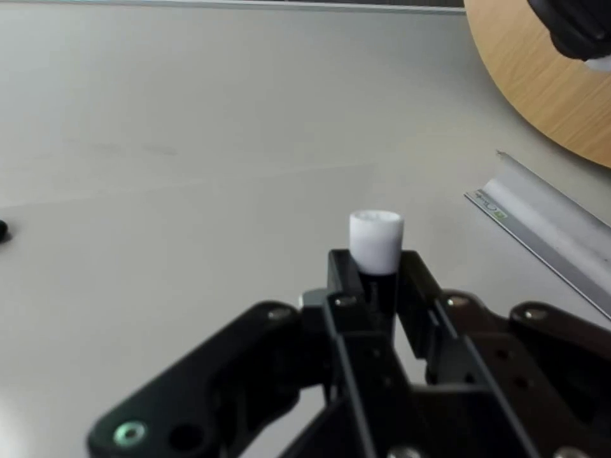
The depth of the board at (163, 305) minus the depth of the marker at (375, 244) comes out to 192 mm.
The photo places the point at (294, 151) at a depth of 586 mm.
In camera coordinates, the point at (37, 323) has a depth of 318 mm.
